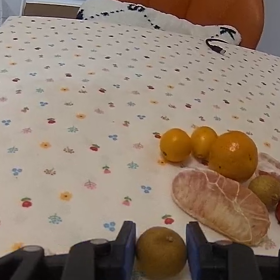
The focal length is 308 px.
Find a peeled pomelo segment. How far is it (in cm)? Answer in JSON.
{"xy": [220, 207], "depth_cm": 19.8}
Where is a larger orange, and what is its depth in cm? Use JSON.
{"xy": [232, 154], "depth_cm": 21.9}
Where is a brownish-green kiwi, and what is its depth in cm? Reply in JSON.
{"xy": [160, 252], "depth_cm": 13.5}
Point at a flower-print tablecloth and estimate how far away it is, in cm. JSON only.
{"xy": [34, 111], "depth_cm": 24.6}
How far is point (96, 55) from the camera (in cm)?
36.4
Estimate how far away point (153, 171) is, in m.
0.23
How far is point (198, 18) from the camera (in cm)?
91.2
